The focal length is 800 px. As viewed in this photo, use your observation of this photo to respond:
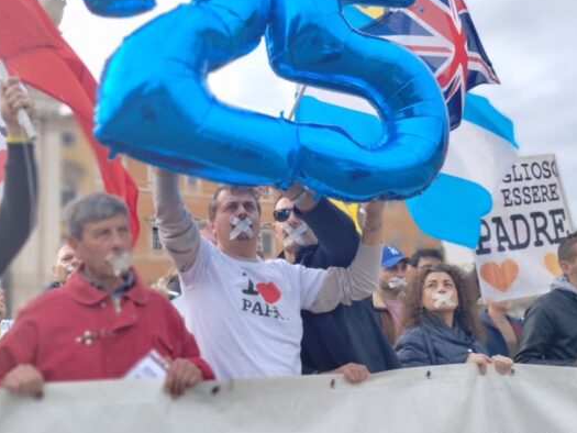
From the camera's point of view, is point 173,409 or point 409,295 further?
point 409,295

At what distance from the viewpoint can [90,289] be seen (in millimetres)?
2316

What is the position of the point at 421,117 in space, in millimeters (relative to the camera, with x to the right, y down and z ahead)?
(495, -372, 3020)

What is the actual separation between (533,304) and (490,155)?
4.27 feet

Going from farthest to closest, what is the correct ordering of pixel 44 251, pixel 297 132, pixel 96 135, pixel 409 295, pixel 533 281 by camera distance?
pixel 44 251 > pixel 533 281 > pixel 409 295 > pixel 297 132 > pixel 96 135

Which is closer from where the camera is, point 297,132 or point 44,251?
point 297,132

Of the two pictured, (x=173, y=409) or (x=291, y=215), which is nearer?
(x=173, y=409)

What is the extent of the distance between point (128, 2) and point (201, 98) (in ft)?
1.34

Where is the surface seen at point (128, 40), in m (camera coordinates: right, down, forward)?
(-0.48, -0.53, 2.37)

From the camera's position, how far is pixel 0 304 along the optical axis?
11.9ft

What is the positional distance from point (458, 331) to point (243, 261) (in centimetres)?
137

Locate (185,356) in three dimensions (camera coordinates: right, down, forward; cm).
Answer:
(-33, 44, 251)

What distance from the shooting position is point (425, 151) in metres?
2.96

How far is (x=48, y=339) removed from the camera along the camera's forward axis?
224 centimetres

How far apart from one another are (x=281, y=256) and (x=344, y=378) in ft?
3.14

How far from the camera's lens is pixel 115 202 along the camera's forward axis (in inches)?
93.3

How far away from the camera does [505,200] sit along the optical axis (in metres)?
6.28

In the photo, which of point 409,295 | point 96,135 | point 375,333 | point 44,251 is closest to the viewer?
point 96,135

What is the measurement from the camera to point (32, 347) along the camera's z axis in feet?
7.34

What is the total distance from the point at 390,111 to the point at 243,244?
2.49ft

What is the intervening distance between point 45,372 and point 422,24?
301 centimetres

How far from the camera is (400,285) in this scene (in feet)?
15.7

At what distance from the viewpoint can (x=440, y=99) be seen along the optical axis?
308 cm
